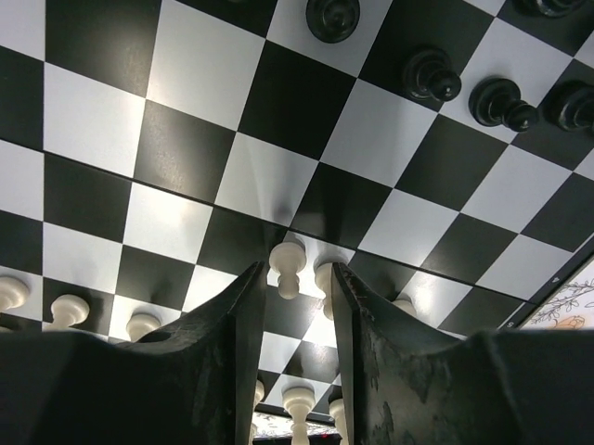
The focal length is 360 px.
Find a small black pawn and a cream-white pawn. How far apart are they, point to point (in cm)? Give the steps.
Small black pawn: at (496, 104), depth ≈ 11.5 cm
Cream-white pawn: at (141, 324), depth ≈ 17.4 cm
Offset across the image ≈ 16.3 cm
Depth offset = 17.4 - 11.5 = 5.9 cm
Total distance = √(offset across the image² + depth offset²) = √(16.3² + 5.9²) = 17.3 cm
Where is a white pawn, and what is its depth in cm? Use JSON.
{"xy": [288, 260], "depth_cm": 15.0}
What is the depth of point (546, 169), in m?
0.139
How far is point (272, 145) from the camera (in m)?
0.131
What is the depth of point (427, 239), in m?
0.156
